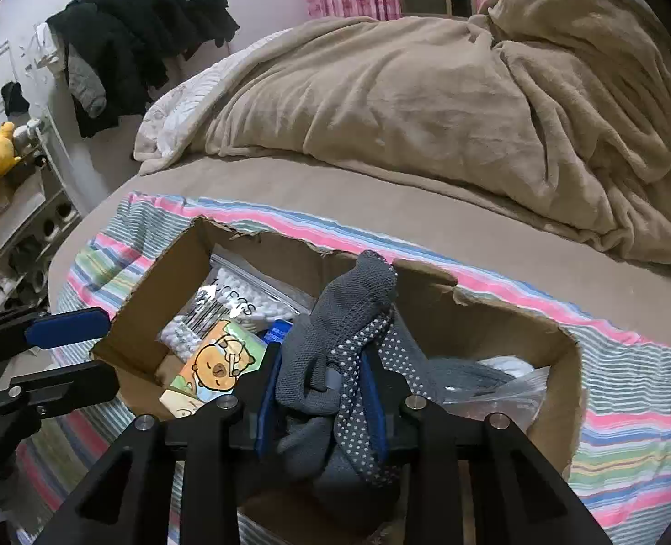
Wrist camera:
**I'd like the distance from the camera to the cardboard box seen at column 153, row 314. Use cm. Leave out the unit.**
16.6

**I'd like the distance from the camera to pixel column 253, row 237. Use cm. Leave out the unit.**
17.4

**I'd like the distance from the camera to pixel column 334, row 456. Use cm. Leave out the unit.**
9.5

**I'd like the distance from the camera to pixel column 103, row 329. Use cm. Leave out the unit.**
12.1

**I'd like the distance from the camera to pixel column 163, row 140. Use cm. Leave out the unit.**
53.6

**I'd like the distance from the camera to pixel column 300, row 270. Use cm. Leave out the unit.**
17.2

